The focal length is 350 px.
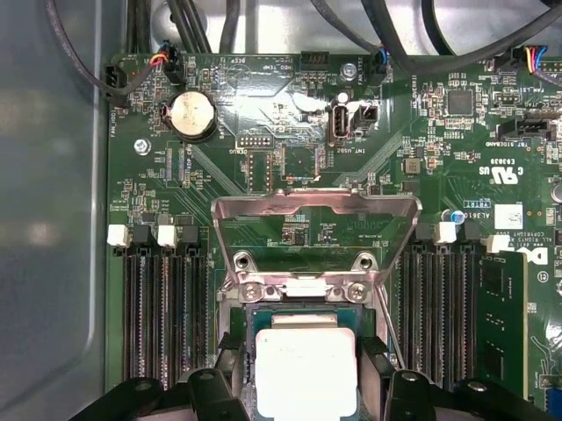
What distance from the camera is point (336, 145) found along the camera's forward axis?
0.162 m

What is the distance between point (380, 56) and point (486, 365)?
0.454 ft

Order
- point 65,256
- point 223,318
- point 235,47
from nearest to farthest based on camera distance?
point 65,256, point 223,318, point 235,47

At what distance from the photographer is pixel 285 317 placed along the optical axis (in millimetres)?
149

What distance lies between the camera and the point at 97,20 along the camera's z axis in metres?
0.156

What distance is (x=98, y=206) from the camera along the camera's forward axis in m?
0.157

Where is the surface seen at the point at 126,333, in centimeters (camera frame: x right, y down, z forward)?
(-7.1, 5.4, 15.8)

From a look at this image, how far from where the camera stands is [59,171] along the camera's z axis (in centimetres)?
13.2

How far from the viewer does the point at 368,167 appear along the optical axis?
16.2 cm

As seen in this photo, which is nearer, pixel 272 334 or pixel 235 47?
pixel 272 334

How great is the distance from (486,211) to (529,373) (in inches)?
3.06

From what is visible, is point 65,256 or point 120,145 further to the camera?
point 120,145

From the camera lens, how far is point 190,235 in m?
0.145

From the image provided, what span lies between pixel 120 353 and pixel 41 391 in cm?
3.8

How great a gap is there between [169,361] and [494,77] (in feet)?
0.664

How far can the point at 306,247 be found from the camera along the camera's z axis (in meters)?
0.161

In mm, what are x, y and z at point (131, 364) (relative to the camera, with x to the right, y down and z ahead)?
(-69, 69, 158)
